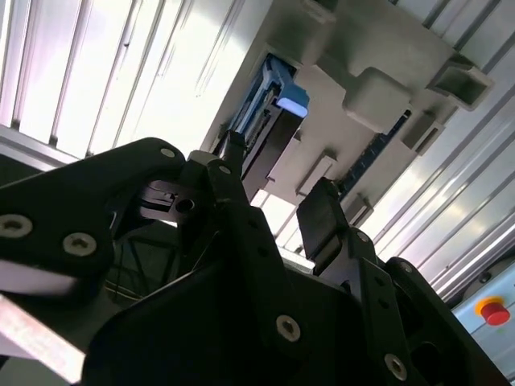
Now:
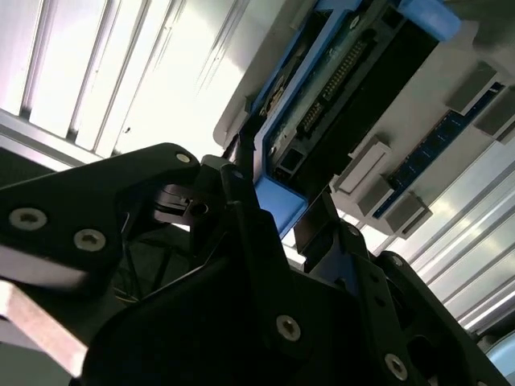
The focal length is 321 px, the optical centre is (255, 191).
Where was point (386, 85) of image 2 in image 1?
[278, 137]
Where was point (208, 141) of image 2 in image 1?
hidden
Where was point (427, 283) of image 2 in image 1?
hidden
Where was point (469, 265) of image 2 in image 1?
[416, 253]
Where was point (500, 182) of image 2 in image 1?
[431, 184]
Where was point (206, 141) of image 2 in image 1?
hidden
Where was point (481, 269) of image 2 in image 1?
[427, 256]
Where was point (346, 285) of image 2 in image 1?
on the gripper
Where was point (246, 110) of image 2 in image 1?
[221, 136]
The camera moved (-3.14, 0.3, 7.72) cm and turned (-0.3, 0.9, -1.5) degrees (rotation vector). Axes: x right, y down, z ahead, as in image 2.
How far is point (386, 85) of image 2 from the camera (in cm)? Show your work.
Same point in image 1: (278, 137)
Lens distortion: small
Corrected for the turn = (278, 137) rotated by (0.3, -0.9, 1.5) degrees = (274, 136)
Disparity in x = 274 - 386 = -112 px
Pixels from centre = 274 - 255 = 19 px
Depth = (focal length * move right - pixels from centre * move ahead) / disparity = (321 * (-3.14) - 19 * 7.72) / (-112) = (-1007.94 - 146.68) / (-112) = -1154.62 / (-112) = 10.3 cm
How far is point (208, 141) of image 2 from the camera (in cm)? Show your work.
Same point in image 1: hidden, so can't triangulate
Estimated depth ~ 28.2 cm
